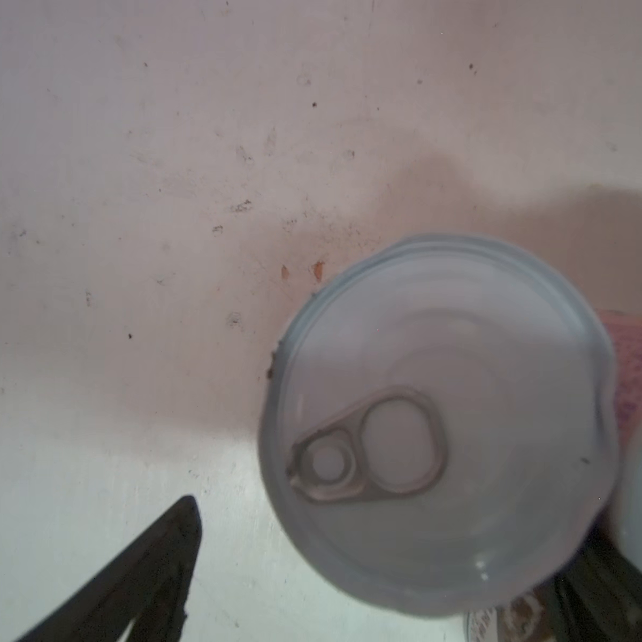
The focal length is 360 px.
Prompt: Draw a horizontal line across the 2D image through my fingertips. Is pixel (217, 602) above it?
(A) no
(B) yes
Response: A

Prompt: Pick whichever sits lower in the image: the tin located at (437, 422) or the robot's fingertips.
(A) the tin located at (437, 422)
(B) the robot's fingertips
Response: B

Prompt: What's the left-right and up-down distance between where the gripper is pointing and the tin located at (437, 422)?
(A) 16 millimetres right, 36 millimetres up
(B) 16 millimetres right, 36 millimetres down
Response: A

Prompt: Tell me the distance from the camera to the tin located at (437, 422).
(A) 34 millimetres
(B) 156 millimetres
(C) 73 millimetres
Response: C

